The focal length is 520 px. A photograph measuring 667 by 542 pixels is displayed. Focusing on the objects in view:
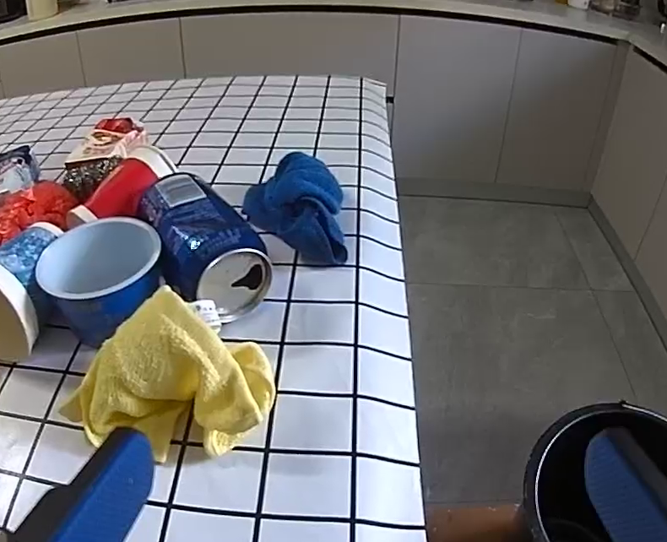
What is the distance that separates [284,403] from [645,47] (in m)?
1.834

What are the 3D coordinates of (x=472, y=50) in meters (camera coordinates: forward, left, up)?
(1.656, -0.479, 0.782)

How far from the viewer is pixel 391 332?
337mm

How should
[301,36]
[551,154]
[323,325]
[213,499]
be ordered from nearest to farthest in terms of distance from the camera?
[213,499] < [323,325] < [301,36] < [551,154]

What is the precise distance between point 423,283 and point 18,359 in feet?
4.829

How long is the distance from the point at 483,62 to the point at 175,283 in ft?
5.526

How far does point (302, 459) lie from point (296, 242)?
0.165 metres

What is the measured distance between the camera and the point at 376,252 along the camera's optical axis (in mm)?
397

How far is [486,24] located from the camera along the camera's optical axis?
1.588 metres

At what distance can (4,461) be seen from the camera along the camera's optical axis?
0.793ft

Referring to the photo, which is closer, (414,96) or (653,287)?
(653,287)

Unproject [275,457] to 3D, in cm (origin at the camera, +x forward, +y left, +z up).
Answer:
(25.7, 3.1, -9.7)

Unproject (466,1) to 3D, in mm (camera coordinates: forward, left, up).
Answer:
(1608, -457, 959)

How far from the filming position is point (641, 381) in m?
1.339

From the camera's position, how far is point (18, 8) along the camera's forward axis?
1723 mm

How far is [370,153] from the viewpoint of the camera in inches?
20.63

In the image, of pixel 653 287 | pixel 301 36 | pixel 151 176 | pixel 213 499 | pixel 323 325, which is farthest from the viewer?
pixel 301 36

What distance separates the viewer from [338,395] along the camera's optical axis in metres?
0.289

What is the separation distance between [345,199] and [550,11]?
1707 millimetres

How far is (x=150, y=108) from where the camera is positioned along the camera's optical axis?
2.069 feet

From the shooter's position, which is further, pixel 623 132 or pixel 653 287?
pixel 623 132

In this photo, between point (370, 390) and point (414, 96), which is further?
point (414, 96)

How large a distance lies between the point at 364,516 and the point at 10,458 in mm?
205
